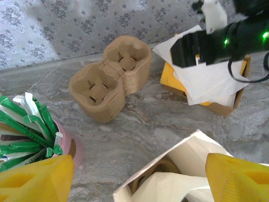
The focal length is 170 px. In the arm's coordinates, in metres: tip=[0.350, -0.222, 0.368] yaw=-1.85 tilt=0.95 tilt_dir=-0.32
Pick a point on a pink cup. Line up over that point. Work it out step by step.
Pink cup: pixel (74, 150)
Spot straight below the gripper: (131, 184)
Gap right in the image ≈ -0.126 m
Gap up in the image ≈ 0.064 m
Image right, in the arm's axes = (cos(yaw), sin(yaw)) = (cos(-1.85), sin(-1.85)) = (-0.276, -0.961)
Image up, in the arm's axes = (-sin(yaw), cos(yaw)) = (0.961, -0.276)
Move = gap right × image right + gap up × image up = -0.126 × (-0.276, -0.961) + 0.064 × (0.961, -0.276) = (0.096, 0.103) m
Goal = tip + move = (0.350, -0.222) + (0.096, 0.103) = (0.446, -0.119) m
Length of the move = √(0.096² + 0.103²) = 0.141 m
Lined up to begin with (within 0.02 m)? 0.141 ≥ 0.02, so no
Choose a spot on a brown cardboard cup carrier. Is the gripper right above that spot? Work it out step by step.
Brown cardboard cup carrier: pixel (109, 80)
Spot straight below the gripper: (131, 184)
Gap right in the image ≈ -0.057 m
Gap up in the image ≈ 0.215 m
Image right, in the arm's axes = (cos(yaw), sin(yaw)) = (cos(-1.85), sin(-1.85)) = (-0.276, -0.961)
Image up, in the arm's axes = (-sin(yaw), cos(yaw)) = (0.961, -0.276)
Move = gap right × image right + gap up × image up = -0.057 × (-0.276, -0.961) + 0.215 × (0.961, -0.276) = (0.222, -0.005) m
Goal = tip + move = (0.350, -0.222) + (0.222, -0.005) = (0.572, -0.227) m
Length of the move = √(0.222² + (-0.005)²) = 0.222 m
Lined up (within 0.02 m)? 0.222 ≥ 0.02, so no
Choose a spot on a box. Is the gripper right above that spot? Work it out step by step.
Box: pixel (222, 109)
Spot straight below the gripper: (131, 184)
Gap right in the image ≈ 0.248 m
Gap up in the image ≈ 0.183 m
Image right, in the arm's axes = (cos(yaw), sin(yaw)) = (cos(-1.85), sin(-1.85)) = (-0.276, -0.961)
Image up, in the arm's axes = (-sin(yaw), cos(yaw)) = (0.961, -0.276)
Move = gap right × image right + gap up × image up = 0.248 × (-0.276, -0.961) + 0.183 × (0.961, -0.276) = (0.107, -0.289) m
Goal = tip + move = (0.350, -0.222) + (0.107, -0.289) = (0.457, -0.511) m
Length of the move = √(0.107² + (-0.289)²) = 0.308 m
Lined up (within 0.02 m)? 0.308 ≥ 0.02, so no
